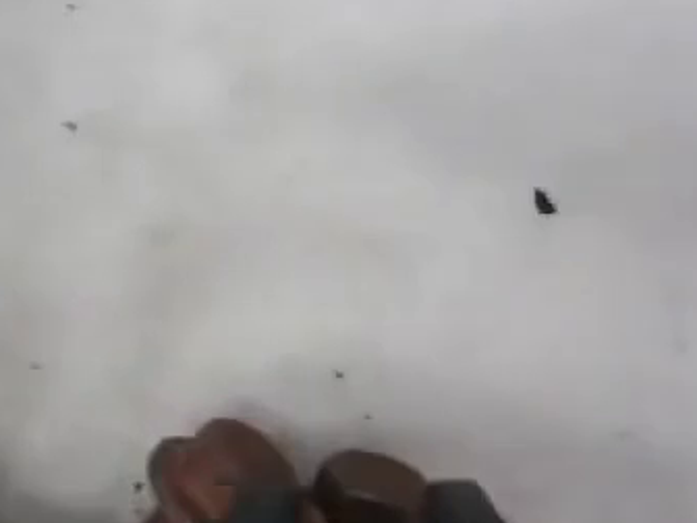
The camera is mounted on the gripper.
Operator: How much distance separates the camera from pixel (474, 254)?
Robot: 0.140 m
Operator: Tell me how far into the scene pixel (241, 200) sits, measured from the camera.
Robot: 0.141 m
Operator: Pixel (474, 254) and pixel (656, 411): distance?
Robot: 0.034 m
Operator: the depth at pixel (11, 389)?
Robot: 0.145 m
